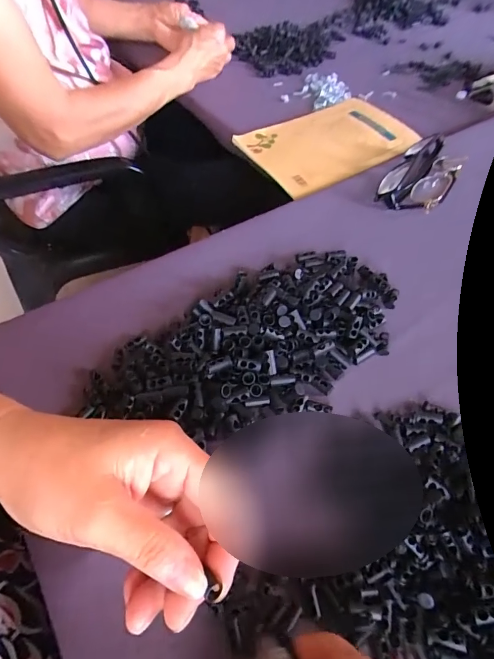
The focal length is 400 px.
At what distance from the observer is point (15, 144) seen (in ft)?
1.80

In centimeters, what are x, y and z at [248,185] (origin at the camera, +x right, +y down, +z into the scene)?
(0.2, -24.8, 68.4)

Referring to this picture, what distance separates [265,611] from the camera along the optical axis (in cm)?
22.0

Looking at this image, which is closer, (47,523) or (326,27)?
(47,523)

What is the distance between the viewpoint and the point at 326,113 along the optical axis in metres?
0.56

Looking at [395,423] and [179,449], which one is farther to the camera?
[395,423]

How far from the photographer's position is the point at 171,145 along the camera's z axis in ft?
2.12

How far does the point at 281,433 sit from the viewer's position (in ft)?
0.92

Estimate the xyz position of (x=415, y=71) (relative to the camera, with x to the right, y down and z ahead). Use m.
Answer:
(0.289, -0.442, 0.682)

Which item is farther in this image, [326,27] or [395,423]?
[326,27]

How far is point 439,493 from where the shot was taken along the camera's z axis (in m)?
0.24

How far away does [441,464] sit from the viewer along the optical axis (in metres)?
0.27

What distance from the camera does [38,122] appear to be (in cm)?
45.0

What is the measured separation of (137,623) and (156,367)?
0.509ft

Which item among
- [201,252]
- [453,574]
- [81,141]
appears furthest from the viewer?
[81,141]

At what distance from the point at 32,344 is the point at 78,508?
18.4 cm

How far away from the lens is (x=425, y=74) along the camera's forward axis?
0.68 meters

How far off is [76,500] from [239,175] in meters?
0.61

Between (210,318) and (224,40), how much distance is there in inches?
20.99

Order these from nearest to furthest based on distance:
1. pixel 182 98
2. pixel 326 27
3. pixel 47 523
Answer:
pixel 47 523
pixel 182 98
pixel 326 27

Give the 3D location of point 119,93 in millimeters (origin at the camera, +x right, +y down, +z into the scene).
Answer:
(-168, -311, 523)

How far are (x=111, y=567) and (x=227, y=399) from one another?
0.395ft

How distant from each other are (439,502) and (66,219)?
27.08 inches
